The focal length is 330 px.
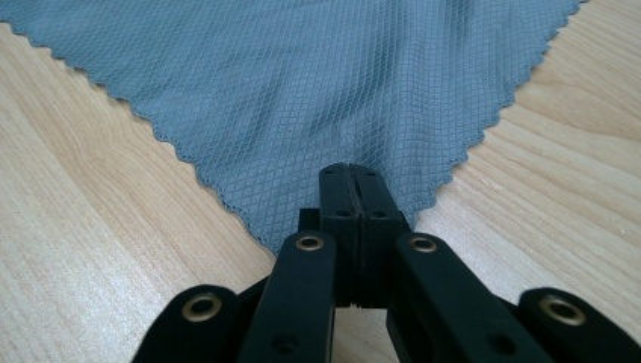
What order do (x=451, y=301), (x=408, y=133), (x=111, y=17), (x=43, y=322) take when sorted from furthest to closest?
(x=111, y=17)
(x=408, y=133)
(x=43, y=322)
(x=451, y=301)

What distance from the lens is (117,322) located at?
9.6 centimetres

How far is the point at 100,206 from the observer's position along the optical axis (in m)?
0.112

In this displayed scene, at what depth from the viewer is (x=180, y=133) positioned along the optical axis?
4.94 inches

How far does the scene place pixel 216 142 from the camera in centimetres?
12.4

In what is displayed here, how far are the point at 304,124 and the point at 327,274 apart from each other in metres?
0.064

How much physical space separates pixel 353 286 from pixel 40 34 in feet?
0.582

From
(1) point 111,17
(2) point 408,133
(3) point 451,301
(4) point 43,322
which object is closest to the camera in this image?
(3) point 451,301

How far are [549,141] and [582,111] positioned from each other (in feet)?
0.083

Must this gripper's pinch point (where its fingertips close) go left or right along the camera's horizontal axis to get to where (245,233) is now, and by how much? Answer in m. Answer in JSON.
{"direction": "left", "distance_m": 0.033}

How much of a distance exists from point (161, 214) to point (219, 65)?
0.070 m

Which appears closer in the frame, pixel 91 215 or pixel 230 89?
pixel 91 215

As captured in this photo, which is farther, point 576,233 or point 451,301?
point 576,233

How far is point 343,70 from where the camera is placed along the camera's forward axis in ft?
0.466

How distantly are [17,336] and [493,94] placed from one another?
7.32 inches

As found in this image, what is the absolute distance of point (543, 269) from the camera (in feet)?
0.350

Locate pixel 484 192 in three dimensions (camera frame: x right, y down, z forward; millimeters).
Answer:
(60, 4, 119)

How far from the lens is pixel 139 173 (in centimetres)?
11.8

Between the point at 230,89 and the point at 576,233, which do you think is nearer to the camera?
the point at 576,233

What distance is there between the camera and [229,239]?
10.8 centimetres

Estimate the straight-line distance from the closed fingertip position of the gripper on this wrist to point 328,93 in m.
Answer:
0.047

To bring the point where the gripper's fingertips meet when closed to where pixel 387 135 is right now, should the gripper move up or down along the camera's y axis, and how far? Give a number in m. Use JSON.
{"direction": "up", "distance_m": 0.024}

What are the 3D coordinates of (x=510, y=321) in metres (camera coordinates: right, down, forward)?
(0.030, 0.022, 0.051)

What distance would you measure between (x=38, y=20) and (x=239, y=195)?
137mm

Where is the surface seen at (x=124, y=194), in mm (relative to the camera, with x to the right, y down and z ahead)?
(-68, 5, 114)

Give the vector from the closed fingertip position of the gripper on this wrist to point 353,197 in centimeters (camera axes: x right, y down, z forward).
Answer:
(0.0, -0.2, -2.7)

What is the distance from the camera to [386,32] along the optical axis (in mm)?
153
